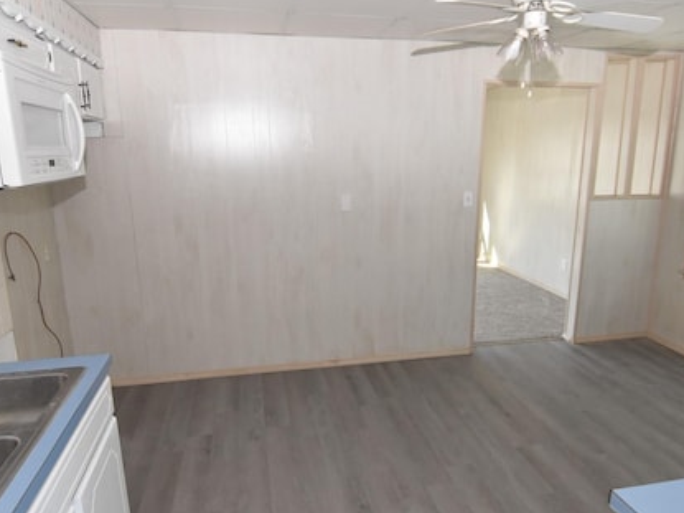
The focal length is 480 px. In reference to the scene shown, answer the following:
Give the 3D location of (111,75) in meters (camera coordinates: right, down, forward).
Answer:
(-1.46, -1.15, 3.13)

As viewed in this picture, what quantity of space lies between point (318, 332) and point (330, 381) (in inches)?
15.4

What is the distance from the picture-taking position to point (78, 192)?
322cm

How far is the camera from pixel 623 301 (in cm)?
417

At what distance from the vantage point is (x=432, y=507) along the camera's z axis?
89.7 inches

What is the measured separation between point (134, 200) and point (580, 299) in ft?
11.9

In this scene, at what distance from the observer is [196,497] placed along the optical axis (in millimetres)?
2380

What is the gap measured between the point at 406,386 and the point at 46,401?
235cm

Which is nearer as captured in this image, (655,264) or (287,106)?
(287,106)

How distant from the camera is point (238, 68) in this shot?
3239 mm

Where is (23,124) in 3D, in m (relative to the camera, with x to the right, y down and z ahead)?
(-1.06, -0.44, 1.66)

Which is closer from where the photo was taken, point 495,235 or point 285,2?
point 285,2

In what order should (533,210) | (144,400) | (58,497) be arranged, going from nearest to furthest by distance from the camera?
(58,497)
(144,400)
(533,210)

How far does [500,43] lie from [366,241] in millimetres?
1644

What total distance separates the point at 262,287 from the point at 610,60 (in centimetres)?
322

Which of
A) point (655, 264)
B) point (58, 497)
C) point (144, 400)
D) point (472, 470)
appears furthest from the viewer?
point (655, 264)

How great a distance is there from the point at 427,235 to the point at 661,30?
200 cm

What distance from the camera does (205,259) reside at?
3468mm

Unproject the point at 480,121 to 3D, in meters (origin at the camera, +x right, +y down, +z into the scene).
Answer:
(1.04, -1.01, 3.61)

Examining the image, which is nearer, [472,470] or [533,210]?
[472,470]

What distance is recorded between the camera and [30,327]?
2649 millimetres

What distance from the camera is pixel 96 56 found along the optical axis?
9.71 feet

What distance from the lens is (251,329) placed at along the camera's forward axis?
3.63m
